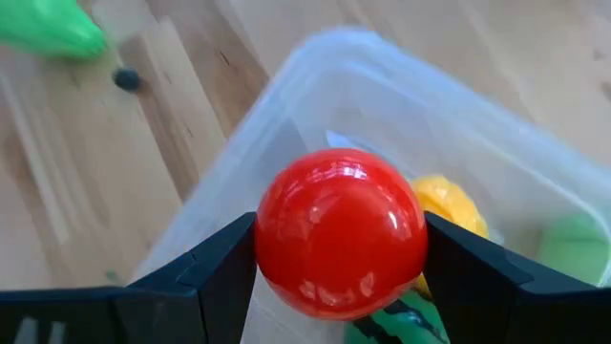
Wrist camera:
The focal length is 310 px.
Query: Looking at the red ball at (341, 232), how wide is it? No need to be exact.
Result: about 5 centimetres
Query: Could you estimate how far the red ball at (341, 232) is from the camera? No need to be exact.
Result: about 8 centimetres
